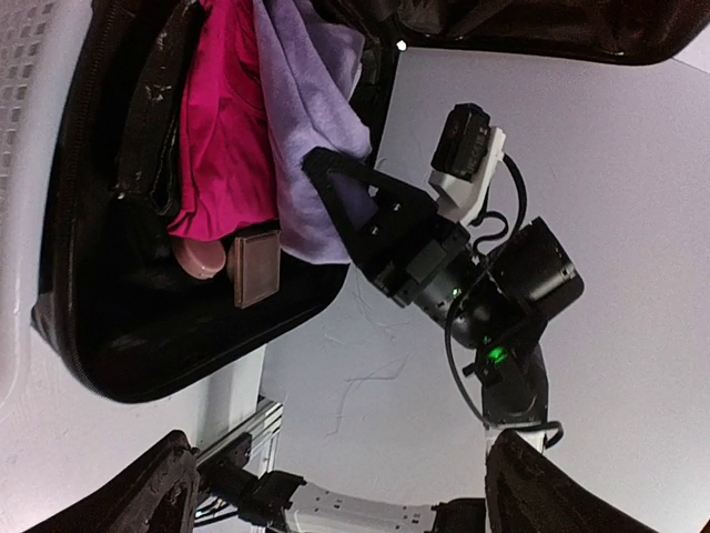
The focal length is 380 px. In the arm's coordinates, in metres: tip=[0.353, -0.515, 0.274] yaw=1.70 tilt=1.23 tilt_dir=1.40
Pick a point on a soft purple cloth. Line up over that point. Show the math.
Soft purple cloth: pixel (308, 56)
Where the gripper would land: (32, 297)
Offset right in the picture ≈ 0.191 m
Offset up in the picture ≈ 0.055 m
Picture right, in the arm's axes = (cos(yaw), sin(yaw)) = (cos(1.70), sin(1.70)) = (-0.129, 0.992)
Picture up, in the arm's axes = (-sin(yaw), cos(yaw)) = (-0.992, -0.129)
Move = offset right × picture right + offset up × picture up = 0.191 × (-0.129, 0.992) + 0.055 × (-0.992, -0.129) = (-0.079, 0.182) m
New position = tip + move = (0.353, -0.515) + (-0.079, 0.182) = (0.274, -0.333) m
Length of the move = √((-0.079)² + 0.182²) = 0.198 m
Lined up already (within 0.02 m)? 0.198 ≥ 0.02, so no
